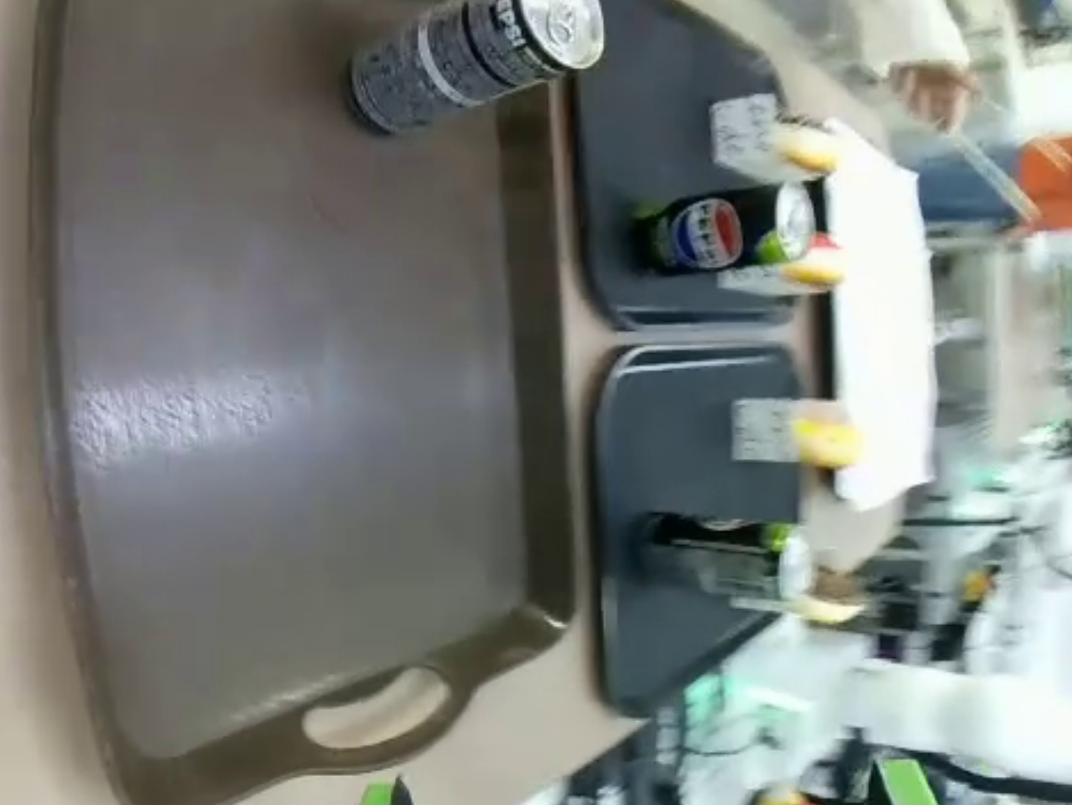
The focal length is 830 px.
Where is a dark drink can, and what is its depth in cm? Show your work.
Position in the image: (734, 559)
Edge pixels: (723, 595), (730, 520)
Span in the image = √((730 − 723)² + (595 − 520)²) = 75 px
Physical span ≈ 5.1 cm
Depth = focal length × physical span / span in the image = 830 × 5.1 / 75 = 56.4 cm
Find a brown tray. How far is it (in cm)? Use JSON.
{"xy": [302, 369], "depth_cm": 34.4}
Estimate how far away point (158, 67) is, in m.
0.267
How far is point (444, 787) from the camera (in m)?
0.441
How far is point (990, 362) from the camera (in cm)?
222.7
